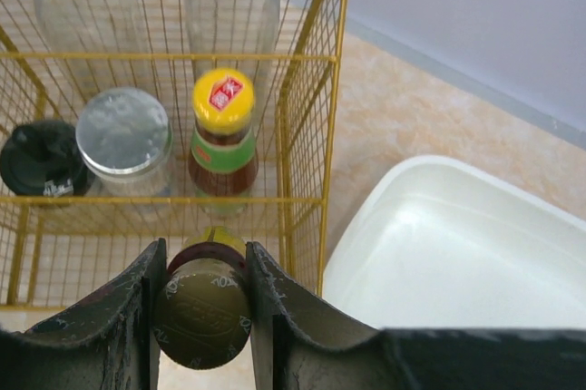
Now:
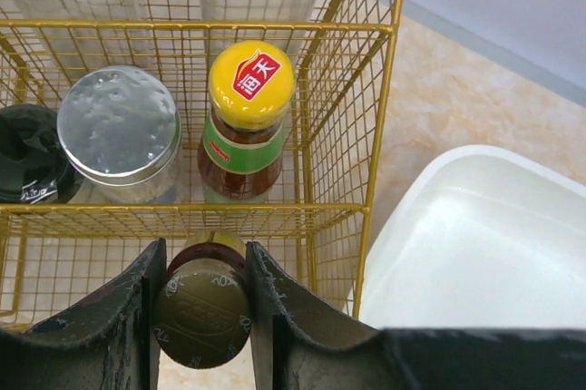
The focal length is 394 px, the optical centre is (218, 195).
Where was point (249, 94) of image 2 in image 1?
[221, 106]
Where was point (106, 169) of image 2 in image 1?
[113, 166]
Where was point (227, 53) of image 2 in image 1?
[204, 77]
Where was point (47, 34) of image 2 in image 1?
[70, 64]
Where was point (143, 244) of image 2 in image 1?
[144, 242]
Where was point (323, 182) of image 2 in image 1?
[298, 187]
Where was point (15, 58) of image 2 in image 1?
[36, 82]
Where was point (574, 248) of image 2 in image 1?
[524, 247]
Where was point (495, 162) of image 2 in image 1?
[447, 170]
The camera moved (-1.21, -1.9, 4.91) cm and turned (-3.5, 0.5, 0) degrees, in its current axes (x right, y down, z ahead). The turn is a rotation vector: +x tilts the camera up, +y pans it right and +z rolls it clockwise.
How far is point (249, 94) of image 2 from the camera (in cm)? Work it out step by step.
In image 1: (221, 106)
Lens distortion: small
With the camera's turn undone = (221, 106) rotated by (3.5, -0.5, 0) degrees = (218, 80)
Disparity in x = 218 - 249 = -31 px
Pixels from centre = 218 - 218 = 0 px
Depth = (focal length * move right - pixels from centre * move ahead) / disparity = (394 * (-1.21) - 0 * 4.91) / (-31) = (-476.74 - 0) / (-31) = -476.74 / (-31) = 15.4 cm
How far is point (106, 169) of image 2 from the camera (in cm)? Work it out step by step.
In image 1: (113, 166)
Lens distortion: small
With the camera's turn undone = (113, 166) rotated by (3.5, -0.5, 0) degrees = (109, 142)
Disparity in y = 142 - 169 = -27 px
Pixels from centre = 142 - 195 = -53 px
Depth = (focal length * move down - pixels from centre * move ahead) / disparity = (394 * (-1.9) - (-53) * 4.91) / (-27) = (-748.6 - (-260.23)) / (-27) = -488.37 / (-27) = 18.1 cm
